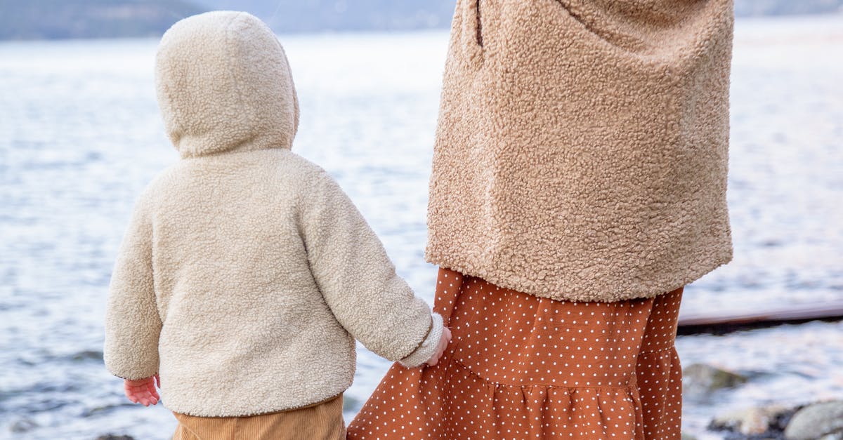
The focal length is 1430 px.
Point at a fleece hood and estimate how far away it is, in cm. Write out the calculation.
Position in the image: (224, 85)
Endpoints: (177, 23), (271, 147)
Size in pixels = √((271 - 177)² + (147 - 23)²) = 156 px
Real size ≈ 16.5 cm
Depth = focal length · real size / size in pixels = 1430 · 16.5 / 156 = 151.2 cm
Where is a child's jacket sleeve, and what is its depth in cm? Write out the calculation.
Position in the image: (363, 278)
Endpoints: (306, 191), (419, 364)
Size in pixels = √((419 - 306)² + (364 - 191)²) = 207 px
Real size ≈ 22.5 cm
Depth = focal length · real size / size in pixels = 1430 · 22.5 / 207 = 155.4 cm
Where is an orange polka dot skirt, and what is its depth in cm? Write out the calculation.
Position in the image: (535, 370)
Endpoints: (378, 385), (677, 357)
Size in pixels = √((677 - 378)² + (385 - 357)²) = 300 px
Real size ≈ 35.2 cm
Depth = focal length · real size / size in pixels = 1430 · 35.2 / 300 = 167.8 cm
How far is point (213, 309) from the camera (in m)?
1.527
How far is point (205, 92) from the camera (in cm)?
149.4
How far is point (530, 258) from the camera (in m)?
1.605
